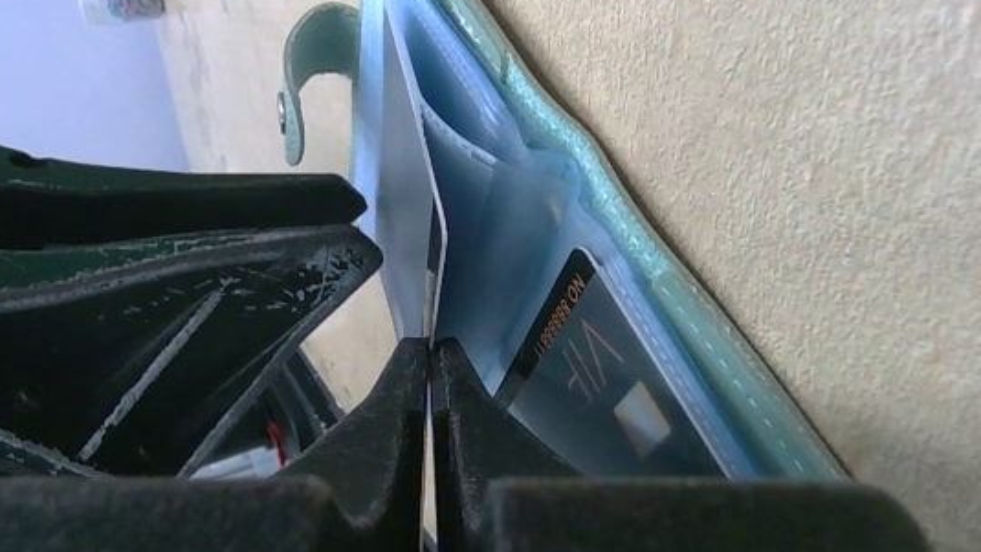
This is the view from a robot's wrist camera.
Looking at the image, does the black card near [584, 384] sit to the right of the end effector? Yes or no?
Yes.
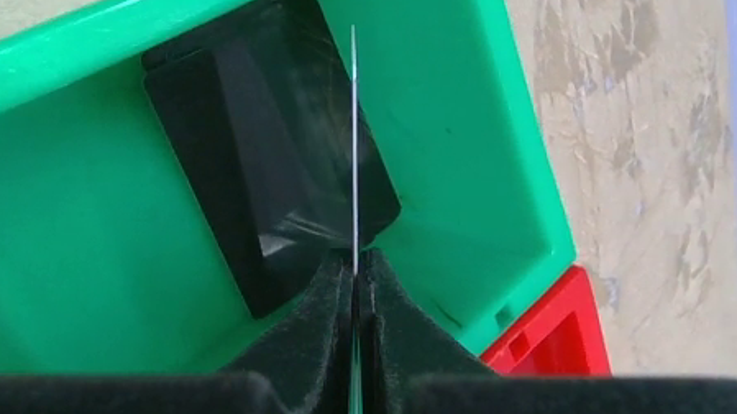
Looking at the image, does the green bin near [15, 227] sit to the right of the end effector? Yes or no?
No.
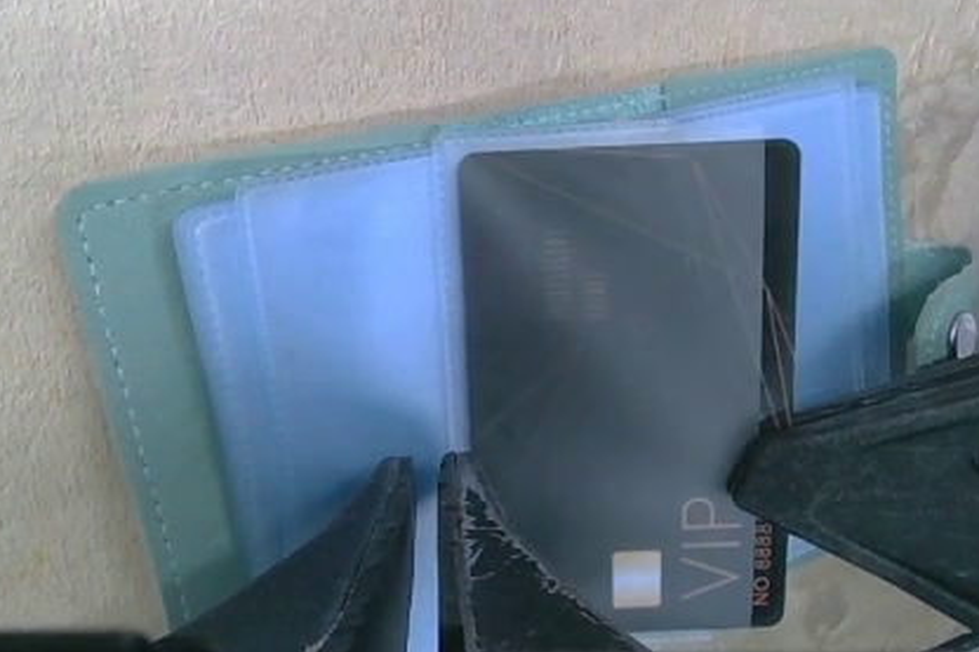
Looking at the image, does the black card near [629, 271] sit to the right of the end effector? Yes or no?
Yes.
